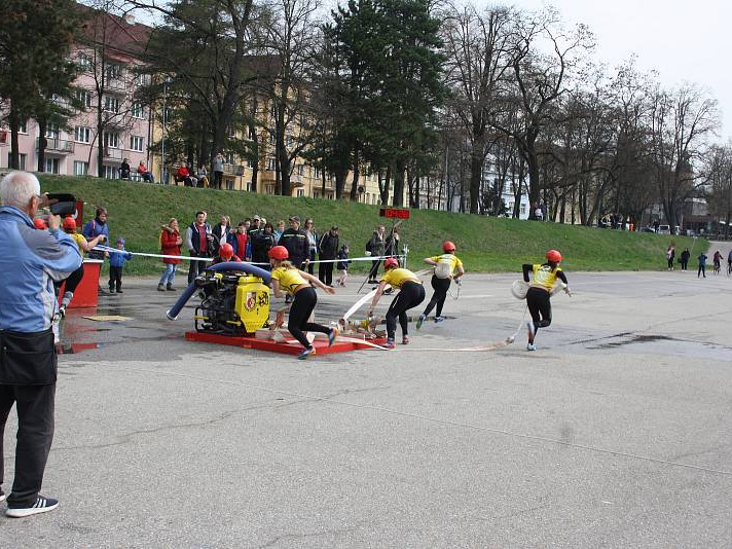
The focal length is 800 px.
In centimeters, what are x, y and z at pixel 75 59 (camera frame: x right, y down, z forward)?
(-1280, -949, 3551)

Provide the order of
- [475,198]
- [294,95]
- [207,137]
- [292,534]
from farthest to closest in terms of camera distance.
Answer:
[475,198] > [207,137] > [294,95] > [292,534]

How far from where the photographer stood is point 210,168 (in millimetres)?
43785

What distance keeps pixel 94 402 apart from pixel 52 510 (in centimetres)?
294

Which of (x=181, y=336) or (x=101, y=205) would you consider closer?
(x=181, y=336)

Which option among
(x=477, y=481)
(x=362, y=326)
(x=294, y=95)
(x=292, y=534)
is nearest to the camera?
(x=292, y=534)

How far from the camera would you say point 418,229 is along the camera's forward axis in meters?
48.3

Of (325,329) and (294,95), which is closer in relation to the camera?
(325,329)

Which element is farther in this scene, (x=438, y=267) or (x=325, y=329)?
(x=438, y=267)

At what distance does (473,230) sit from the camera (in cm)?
5348

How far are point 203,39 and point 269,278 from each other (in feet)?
103

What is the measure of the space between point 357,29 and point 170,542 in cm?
4678

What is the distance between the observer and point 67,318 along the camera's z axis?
553 inches

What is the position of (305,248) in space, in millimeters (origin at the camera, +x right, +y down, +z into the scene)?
(-1567, -683, 20950)

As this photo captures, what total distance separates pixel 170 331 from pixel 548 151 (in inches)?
2156

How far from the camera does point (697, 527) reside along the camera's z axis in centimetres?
517

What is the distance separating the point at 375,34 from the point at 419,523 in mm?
46383

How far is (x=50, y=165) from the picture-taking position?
73473 millimetres

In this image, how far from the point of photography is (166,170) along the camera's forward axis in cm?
6732

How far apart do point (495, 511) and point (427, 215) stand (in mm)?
46421

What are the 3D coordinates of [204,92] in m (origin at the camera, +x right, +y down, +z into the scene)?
(-8.86, -9.99, 44.04)

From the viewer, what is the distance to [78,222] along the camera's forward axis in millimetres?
18238

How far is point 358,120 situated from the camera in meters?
48.6
